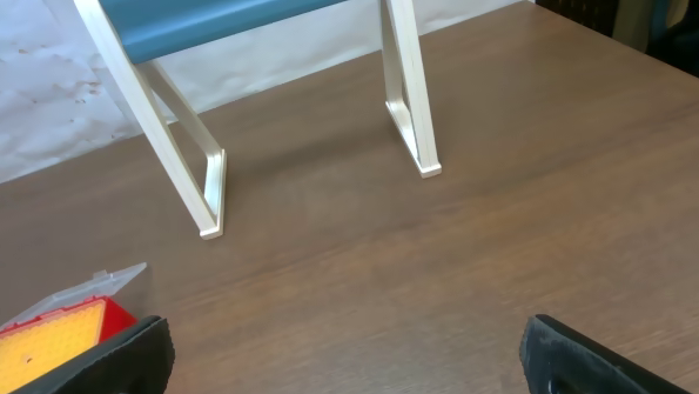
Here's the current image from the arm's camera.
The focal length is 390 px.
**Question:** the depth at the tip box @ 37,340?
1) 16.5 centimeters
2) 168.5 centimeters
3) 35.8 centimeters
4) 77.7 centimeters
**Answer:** 3

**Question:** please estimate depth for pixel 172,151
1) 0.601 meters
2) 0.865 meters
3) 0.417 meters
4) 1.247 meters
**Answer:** 3

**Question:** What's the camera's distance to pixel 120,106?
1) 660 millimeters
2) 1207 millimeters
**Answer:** 1

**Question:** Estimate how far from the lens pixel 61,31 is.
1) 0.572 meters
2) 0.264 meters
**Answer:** 1

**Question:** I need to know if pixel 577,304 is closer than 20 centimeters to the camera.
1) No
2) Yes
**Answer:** 1

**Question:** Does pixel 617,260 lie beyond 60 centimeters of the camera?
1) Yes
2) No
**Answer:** 2

